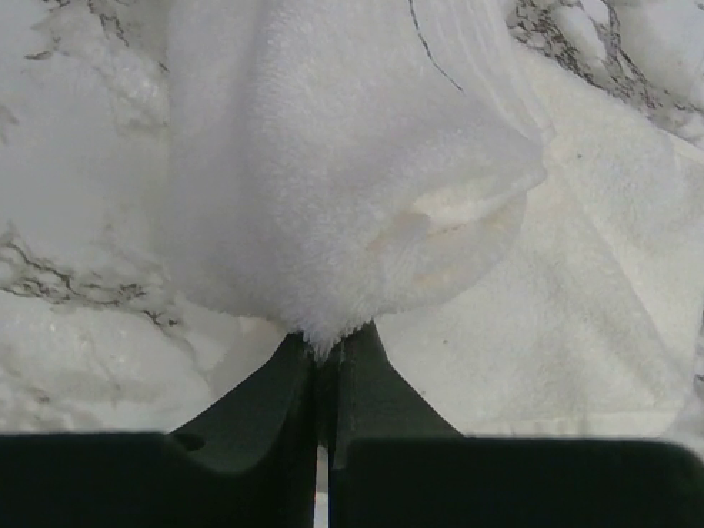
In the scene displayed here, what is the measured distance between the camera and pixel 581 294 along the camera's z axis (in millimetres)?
305

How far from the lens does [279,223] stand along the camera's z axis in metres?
0.140

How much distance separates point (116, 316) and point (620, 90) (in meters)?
0.260

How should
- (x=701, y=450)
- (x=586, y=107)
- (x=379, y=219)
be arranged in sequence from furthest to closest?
(x=701, y=450) > (x=586, y=107) > (x=379, y=219)

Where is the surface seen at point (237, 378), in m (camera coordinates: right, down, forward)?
(-0.051, 0.051, 0.280)

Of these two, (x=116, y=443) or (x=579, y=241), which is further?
(x=579, y=241)

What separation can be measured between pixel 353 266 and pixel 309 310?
0.56 inches

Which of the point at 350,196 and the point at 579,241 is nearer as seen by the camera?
the point at 350,196

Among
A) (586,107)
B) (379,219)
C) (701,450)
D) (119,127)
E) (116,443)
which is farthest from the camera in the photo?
(701,450)

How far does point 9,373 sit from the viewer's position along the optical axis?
0.257 meters

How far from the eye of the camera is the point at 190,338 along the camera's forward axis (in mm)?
272

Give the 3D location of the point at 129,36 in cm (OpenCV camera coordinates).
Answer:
(-9.0, -9.2, 24.7)

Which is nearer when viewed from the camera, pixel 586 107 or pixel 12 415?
pixel 12 415

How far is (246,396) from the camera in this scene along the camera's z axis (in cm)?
9.3

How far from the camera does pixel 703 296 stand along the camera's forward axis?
0.319 metres

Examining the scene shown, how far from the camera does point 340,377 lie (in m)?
0.103

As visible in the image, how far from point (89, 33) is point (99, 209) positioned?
7.0 centimetres

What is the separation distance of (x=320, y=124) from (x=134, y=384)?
170 mm

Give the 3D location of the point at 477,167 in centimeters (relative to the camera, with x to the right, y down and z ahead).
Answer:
(3.3, -2.6, 16.2)

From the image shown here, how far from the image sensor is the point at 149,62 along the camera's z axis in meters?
0.251

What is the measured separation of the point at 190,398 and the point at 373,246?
16.7 cm

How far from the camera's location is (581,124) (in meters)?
0.284

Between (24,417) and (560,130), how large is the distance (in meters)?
0.266
